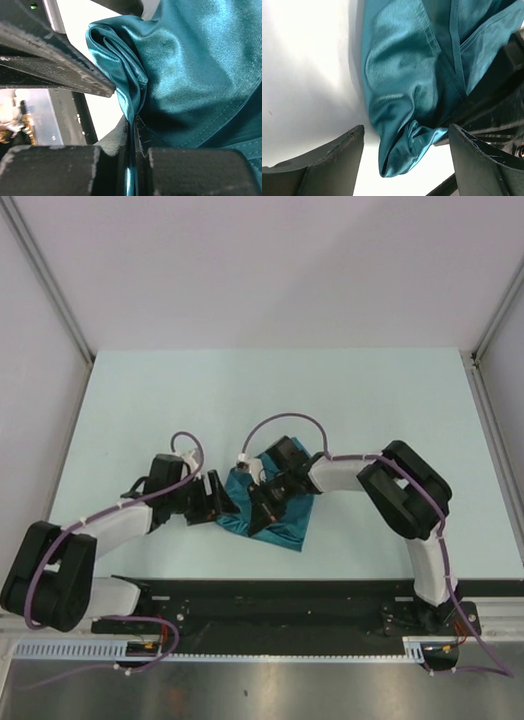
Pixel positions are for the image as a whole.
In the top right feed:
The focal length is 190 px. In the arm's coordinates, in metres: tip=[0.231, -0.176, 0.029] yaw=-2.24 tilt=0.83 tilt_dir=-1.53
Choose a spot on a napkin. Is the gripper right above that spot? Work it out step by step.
Napkin: at (406, 85)
Going straight down, the gripper lands at: (399, 122)
Offset right in the image ≈ 0.013 m
Offset up in the image ≈ 0.027 m
Image right, in the arm's axes = (cos(yaw), sin(yaw)) = (cos(-2.24), sin(-2.24)) = (-0.620, -0.784)
Image up, in the arm's axes = (-sin(yaw), cos(yaw)) = (0.784, -0.620)
Move = offset right × image right + offset up × image up = 0.013 × (-0.620, -0.784) + 0.027 × (0.784, -0.620) = (0.013, -0.027) m
Goal = tip + move = (0.231, -0.176) + (0.013, -0.027) = (0.244, -0.203) m
Distance to move = √(0.013² + (-0.027)²) = 0.030 m
Lined up (within 0.02 m)? 0.030 ≥ 0.02, so no
